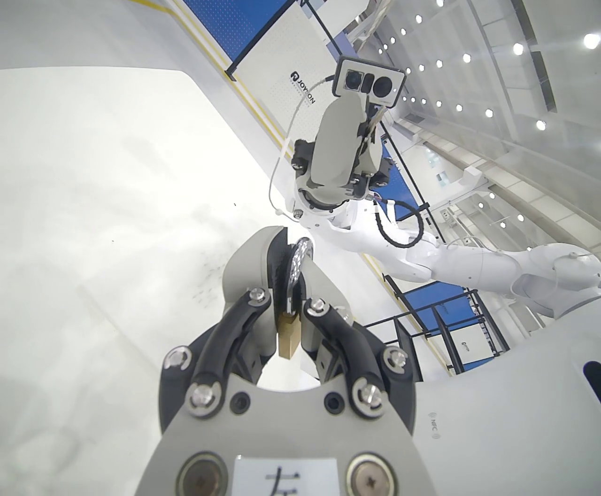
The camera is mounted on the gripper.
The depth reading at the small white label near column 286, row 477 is 2 inches.
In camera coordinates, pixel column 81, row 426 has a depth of 7 inches.
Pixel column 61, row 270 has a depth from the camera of 8 inches.
